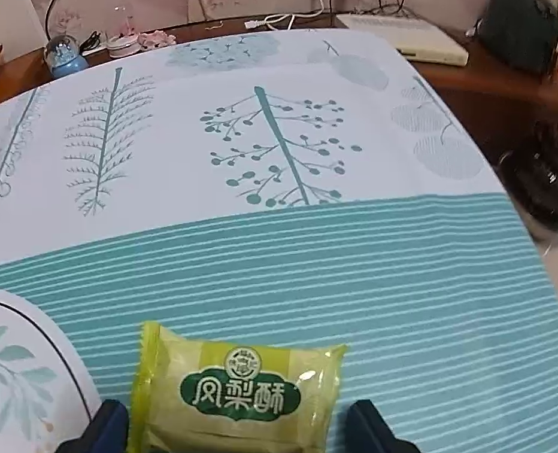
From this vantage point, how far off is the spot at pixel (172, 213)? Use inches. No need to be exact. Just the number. 7
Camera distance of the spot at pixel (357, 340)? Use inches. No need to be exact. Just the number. 5
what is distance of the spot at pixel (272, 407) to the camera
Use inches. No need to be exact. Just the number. 4
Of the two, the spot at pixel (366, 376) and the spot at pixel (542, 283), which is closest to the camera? spot at pixel (366, 376)
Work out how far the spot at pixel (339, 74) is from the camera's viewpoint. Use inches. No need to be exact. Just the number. 10
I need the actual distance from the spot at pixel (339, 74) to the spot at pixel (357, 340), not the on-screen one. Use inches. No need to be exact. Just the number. 7
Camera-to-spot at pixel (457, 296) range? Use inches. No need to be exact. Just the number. 6
